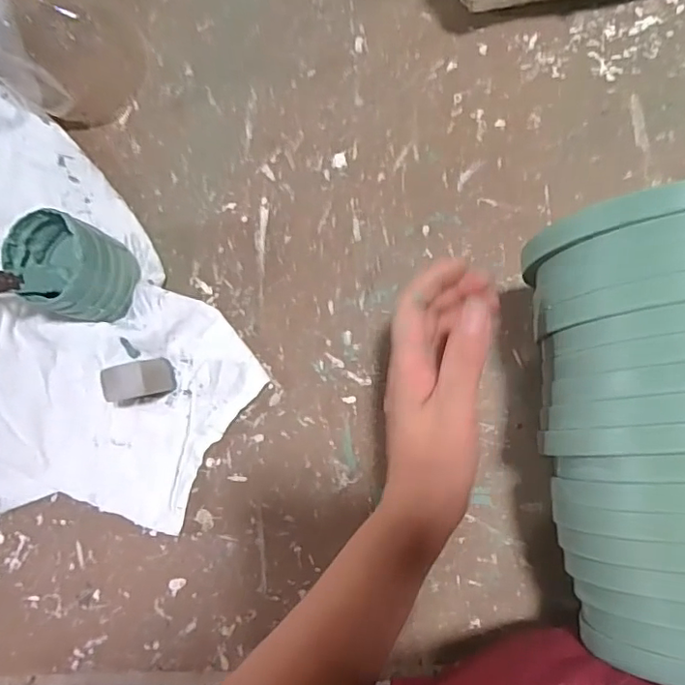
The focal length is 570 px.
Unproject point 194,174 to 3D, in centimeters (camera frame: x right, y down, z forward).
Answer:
(-11.0, -12.4, 45.9)

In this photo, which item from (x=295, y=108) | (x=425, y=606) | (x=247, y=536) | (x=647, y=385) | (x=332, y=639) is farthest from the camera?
(x=295, y=108)

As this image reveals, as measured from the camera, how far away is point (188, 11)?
47.9 cm

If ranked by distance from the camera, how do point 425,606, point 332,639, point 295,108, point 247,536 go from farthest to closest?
1. point 295,108
2. point 247,536
3. point 425,606
4. point 332,639

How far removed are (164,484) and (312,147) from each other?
0.271 meters

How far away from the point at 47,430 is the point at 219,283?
6.98 inches

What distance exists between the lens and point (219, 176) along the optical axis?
454mm

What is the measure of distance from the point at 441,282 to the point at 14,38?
1.147ft

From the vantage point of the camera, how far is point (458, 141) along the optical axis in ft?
1.348

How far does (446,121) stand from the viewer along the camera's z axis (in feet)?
1.363

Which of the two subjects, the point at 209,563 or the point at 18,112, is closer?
the point at 209,563

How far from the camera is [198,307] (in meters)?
0.428

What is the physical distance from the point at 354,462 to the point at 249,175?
22.8 centimetres

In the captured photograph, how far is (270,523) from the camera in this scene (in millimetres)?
402

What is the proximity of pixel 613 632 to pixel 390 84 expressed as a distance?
379 millimetres

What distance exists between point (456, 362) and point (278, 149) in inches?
9.82

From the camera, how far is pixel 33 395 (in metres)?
0.458

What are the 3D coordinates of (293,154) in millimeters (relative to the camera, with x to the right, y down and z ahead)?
(-34, -135, 441)

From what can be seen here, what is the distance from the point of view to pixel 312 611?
0.955ft

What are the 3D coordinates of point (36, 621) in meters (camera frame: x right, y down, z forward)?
(-0.245, 0.224, 0.446)

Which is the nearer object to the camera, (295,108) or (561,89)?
(561,89)

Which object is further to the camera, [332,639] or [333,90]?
[333,90]

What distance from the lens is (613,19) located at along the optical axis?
1.304ft
